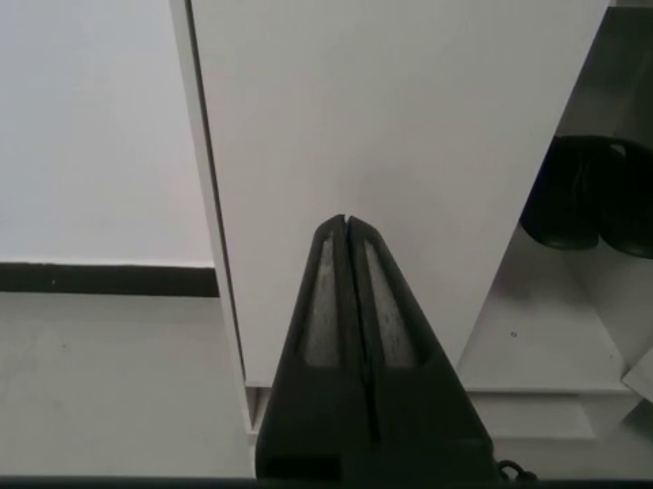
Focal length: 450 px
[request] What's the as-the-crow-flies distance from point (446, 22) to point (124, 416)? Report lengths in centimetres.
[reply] 58.0 cm
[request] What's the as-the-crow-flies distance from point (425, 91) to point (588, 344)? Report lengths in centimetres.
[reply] 43.6 cm
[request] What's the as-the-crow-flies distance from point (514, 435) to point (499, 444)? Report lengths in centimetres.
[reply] 2.3 cm
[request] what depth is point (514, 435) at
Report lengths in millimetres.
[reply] 587 mm
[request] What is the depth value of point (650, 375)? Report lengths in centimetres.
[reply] 47.3 cm
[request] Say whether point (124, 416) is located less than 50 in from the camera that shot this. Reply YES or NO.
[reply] YES
